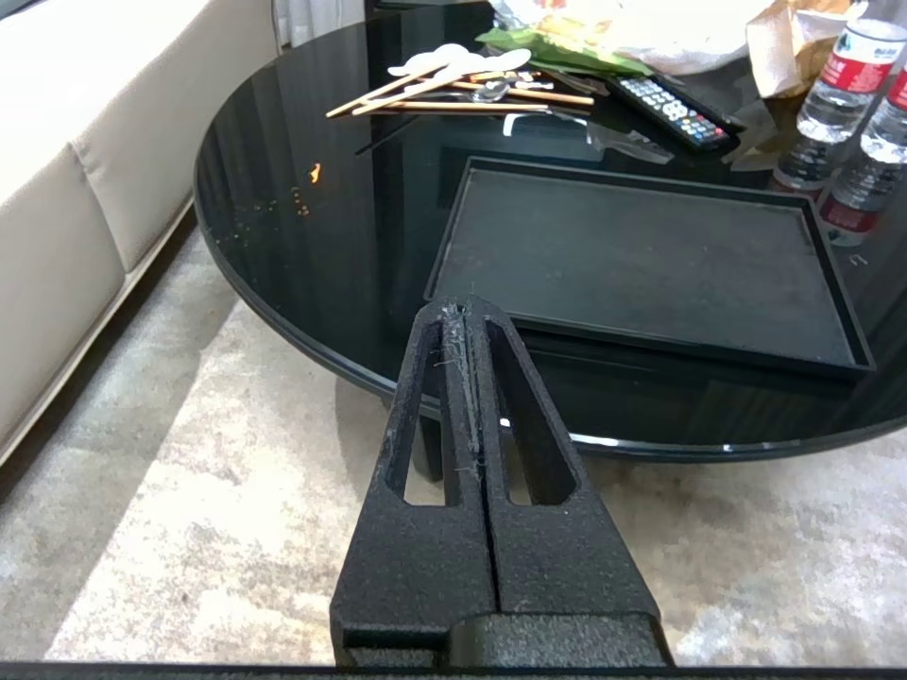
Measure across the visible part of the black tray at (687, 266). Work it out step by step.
Actual size: about 36.1 cm
Edges: (447, 228), (844, 291)
Size in pixels = sqrt((844 - 447)^2 + (291 - 228)^2) = 402 px
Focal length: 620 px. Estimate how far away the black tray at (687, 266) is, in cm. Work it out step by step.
Distance from the camera = focal length * actual size / size in pixels = 620 * 36.1 / 402 = 55.7 cm
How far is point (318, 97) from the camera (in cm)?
84.2
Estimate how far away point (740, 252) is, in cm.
59.1
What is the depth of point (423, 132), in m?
0.776
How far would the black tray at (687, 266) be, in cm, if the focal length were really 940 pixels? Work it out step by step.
Distance from the camera = focal length * actual size / size in pixels = 940 * 36.1 / 402 = 84.4 cm
